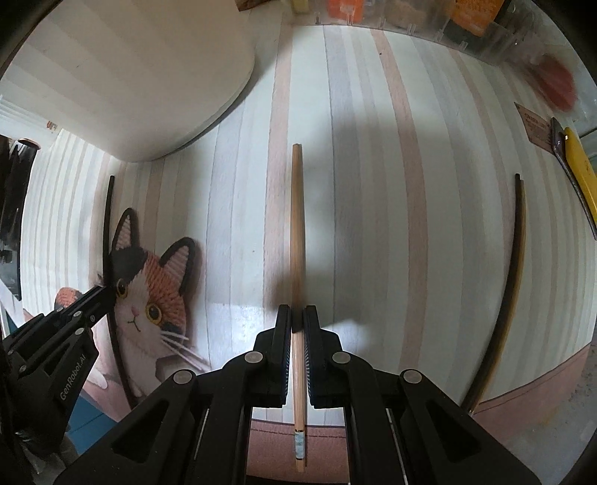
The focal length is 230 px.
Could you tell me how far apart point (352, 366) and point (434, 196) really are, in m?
0.113
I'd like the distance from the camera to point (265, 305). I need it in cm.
13.5
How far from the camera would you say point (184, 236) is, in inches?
5.6
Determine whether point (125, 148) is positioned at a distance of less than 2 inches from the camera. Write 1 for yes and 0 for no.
0
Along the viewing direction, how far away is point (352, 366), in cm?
7.4
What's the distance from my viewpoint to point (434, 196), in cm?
12.5
